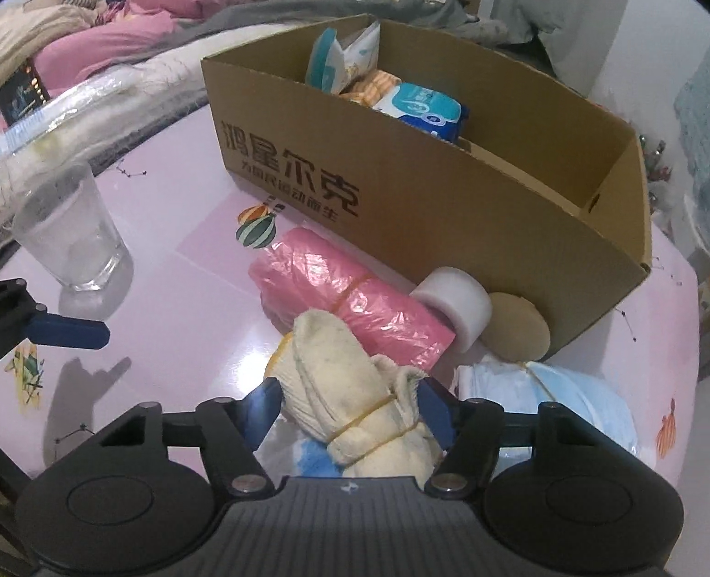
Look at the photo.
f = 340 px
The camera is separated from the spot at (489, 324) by 7.3 in.
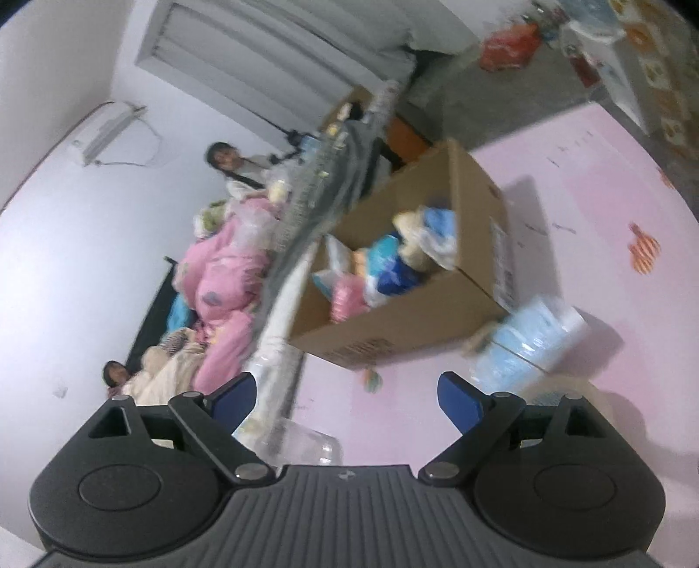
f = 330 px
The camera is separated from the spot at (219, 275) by 35.9 in.
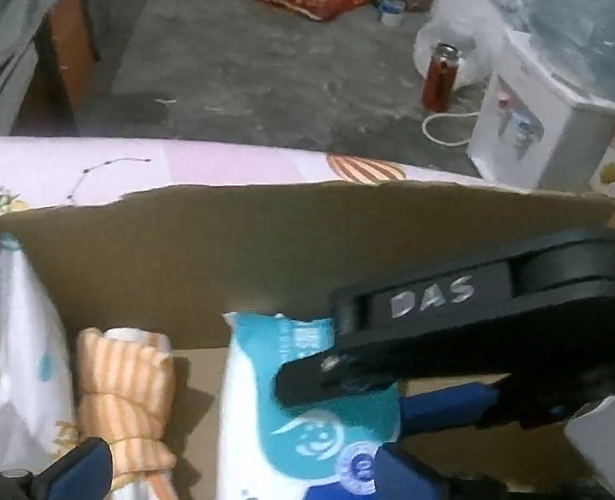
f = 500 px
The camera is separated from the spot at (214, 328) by 9.6 in.
